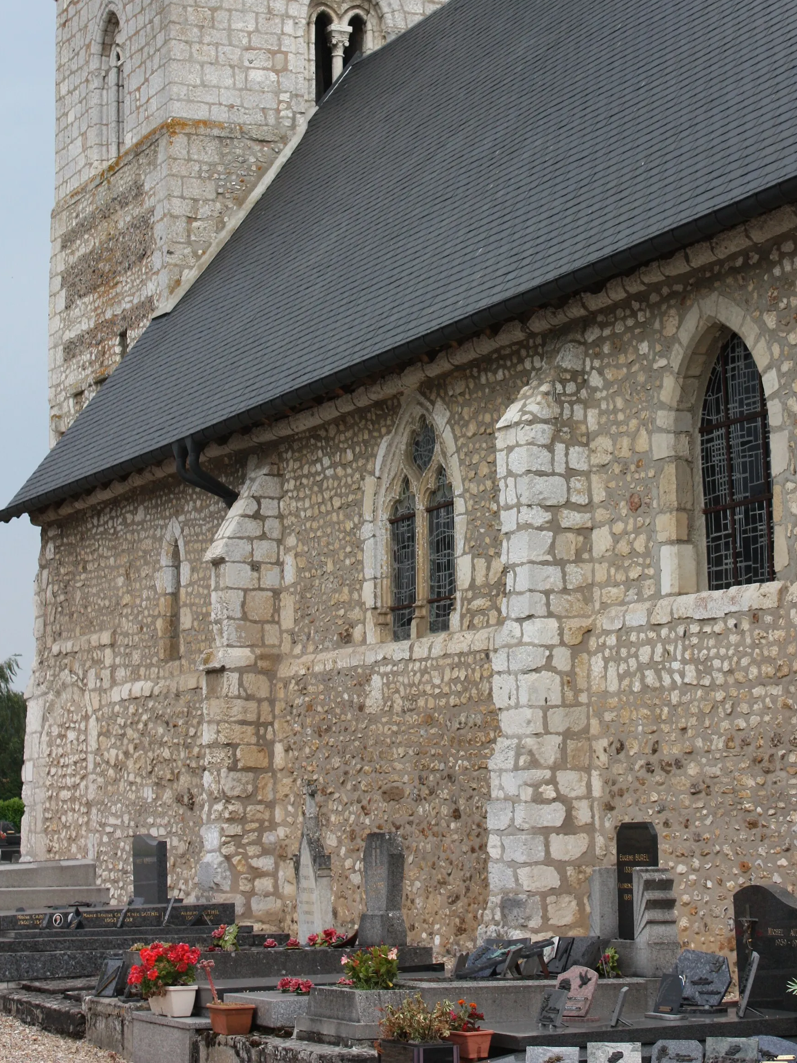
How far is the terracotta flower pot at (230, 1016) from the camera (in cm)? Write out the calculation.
Edge pixels: (207, 1010), (254, 1010)
Real size: about 23.5 cm
Apparent size = 254 - 207 = 47 px
Focal length: about 1990 px
Depth = focal length * real size / apparent size = 1990 * 23.5 / 47 = 995.0 cm
